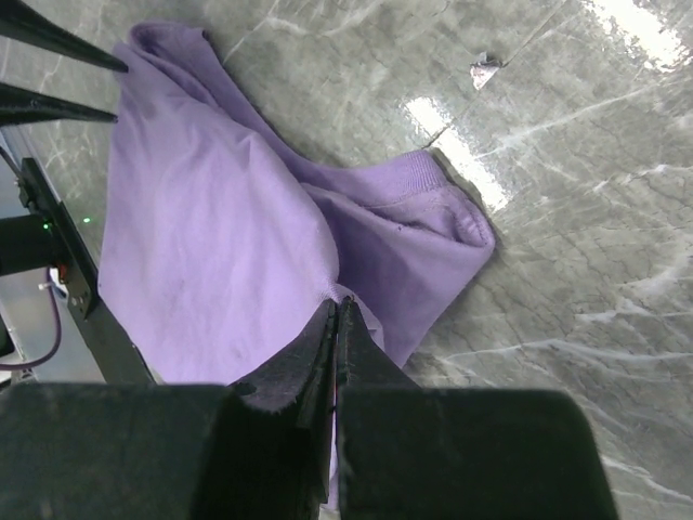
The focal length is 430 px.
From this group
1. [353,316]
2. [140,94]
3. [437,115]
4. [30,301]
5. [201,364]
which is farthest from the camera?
[30,301]

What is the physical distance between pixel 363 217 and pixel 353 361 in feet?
0.34

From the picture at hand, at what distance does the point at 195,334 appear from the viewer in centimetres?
28.9

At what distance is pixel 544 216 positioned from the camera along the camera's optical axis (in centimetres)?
15.4

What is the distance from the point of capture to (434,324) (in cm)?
19.5

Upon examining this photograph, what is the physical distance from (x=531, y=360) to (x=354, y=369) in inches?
4.34

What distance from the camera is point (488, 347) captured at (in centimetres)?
18.0

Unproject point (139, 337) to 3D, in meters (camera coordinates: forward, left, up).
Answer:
(0.335, 0.171, -0.063)

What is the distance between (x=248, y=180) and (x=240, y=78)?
0.205ft

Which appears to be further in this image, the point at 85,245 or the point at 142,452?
the point at 85,245

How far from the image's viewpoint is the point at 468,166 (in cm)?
16.7

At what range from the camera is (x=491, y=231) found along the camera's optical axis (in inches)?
6.51

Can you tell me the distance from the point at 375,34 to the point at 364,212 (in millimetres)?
76

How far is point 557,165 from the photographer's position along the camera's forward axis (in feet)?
0.48

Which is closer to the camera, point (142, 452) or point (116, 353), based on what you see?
point (142, 452)

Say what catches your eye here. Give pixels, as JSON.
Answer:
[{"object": "ribbed neck band", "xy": [432, 179]}]

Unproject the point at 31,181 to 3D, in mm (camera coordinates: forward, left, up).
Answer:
(500, 383, 90)

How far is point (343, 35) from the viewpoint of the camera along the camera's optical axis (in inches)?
7.46
